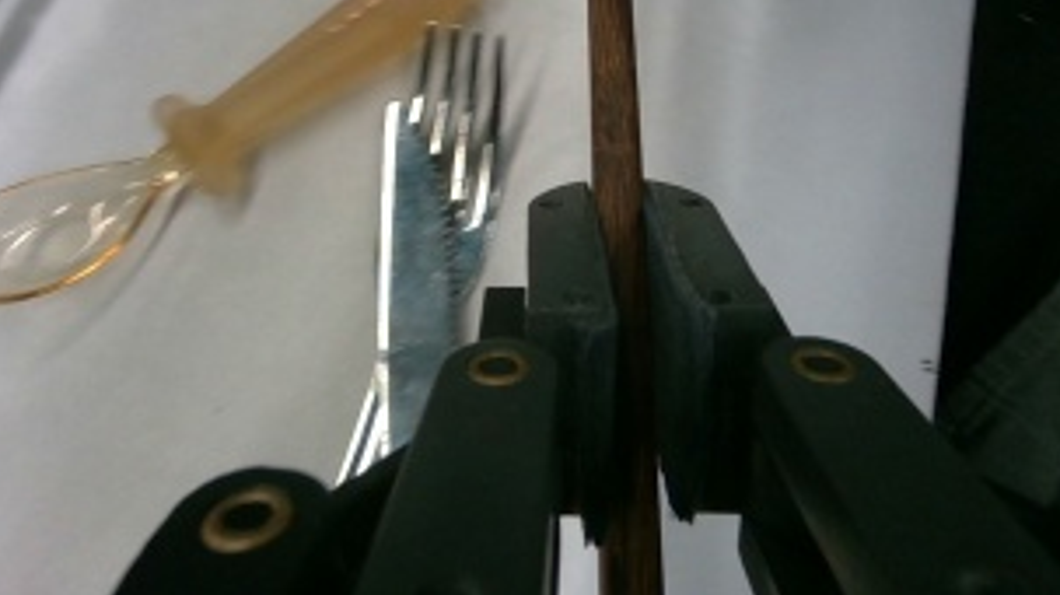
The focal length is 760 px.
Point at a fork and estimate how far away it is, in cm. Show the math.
Position in the image: (442, 134)
Opposite edges: (378, 250), (482, 263)
Apparent size = √((482 − 378)² + (263 − 250)²) = 105 px
Real size ≈ 2.4 cm
Depth = focal length × real size ÷ apparent size = 760 × 2.4 ÷ 105 = 17.4 cm
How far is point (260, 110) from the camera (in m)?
0.17
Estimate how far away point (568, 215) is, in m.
0.10
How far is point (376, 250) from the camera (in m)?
0.17
